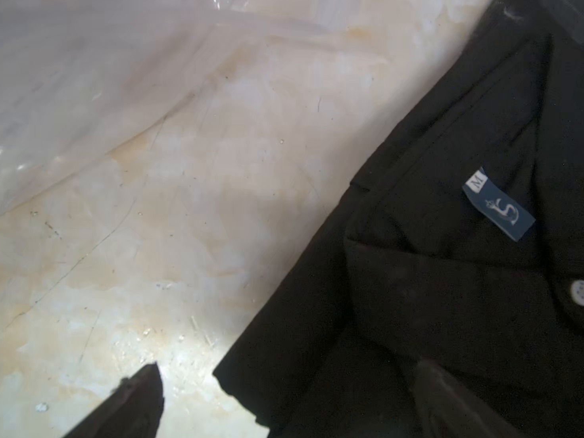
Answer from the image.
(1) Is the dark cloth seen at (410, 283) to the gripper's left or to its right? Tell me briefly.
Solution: Confirmed: right.
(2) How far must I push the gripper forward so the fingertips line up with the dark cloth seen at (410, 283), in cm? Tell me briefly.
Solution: About 3.9 centimeters, forward only.
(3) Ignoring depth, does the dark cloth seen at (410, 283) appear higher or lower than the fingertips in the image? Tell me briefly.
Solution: In the image, the dark cloth seen at (410, 283) appears higher than the fingertips.
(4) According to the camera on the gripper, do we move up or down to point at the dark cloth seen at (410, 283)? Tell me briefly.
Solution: Should be up.
